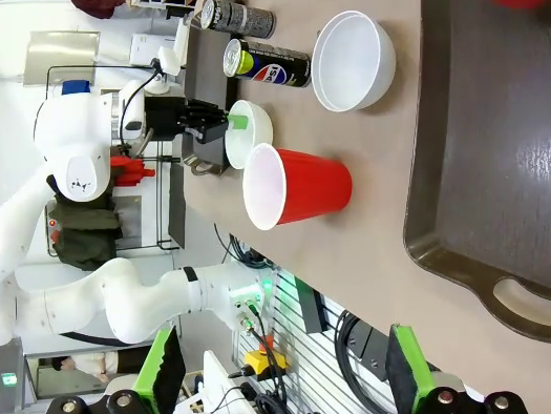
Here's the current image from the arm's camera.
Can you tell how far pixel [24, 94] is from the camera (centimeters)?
360.4 centimeters
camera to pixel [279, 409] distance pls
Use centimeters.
84.1 centimeters
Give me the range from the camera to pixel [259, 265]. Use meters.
0.942 meters
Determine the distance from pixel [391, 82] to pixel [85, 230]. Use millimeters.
4475 millimeters
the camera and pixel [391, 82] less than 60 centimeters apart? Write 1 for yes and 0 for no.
1
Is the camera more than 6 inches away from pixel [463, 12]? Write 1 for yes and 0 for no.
1
